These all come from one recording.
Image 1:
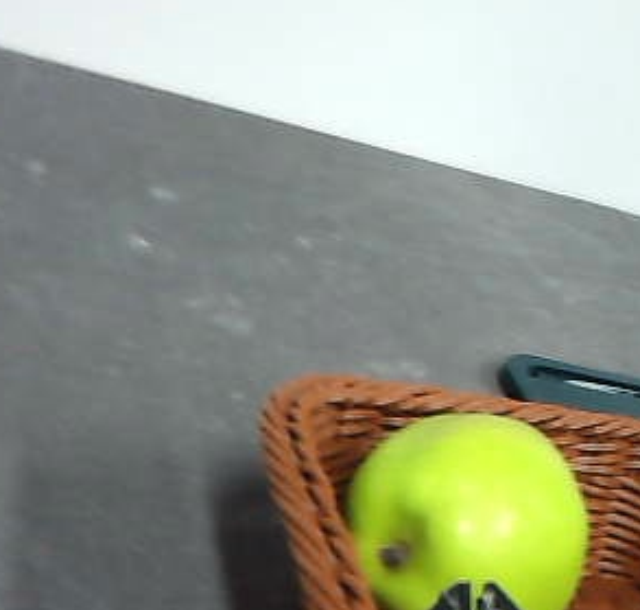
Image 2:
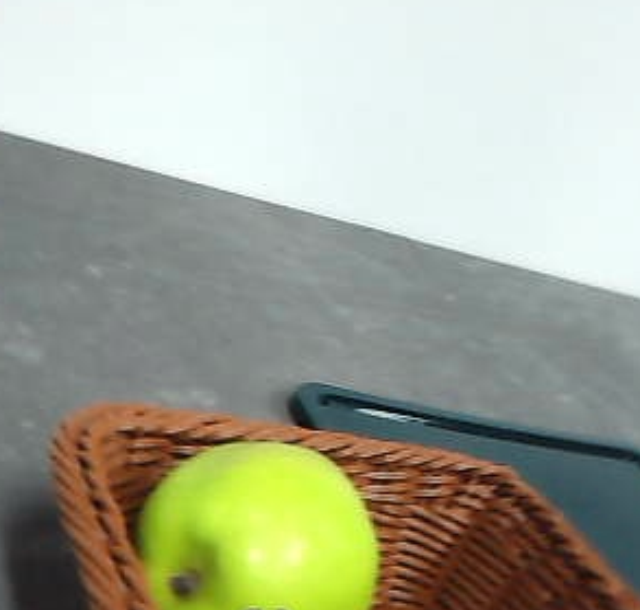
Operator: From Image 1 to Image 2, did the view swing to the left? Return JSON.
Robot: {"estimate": "no"}
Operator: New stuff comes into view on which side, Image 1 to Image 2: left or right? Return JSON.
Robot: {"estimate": "right"}
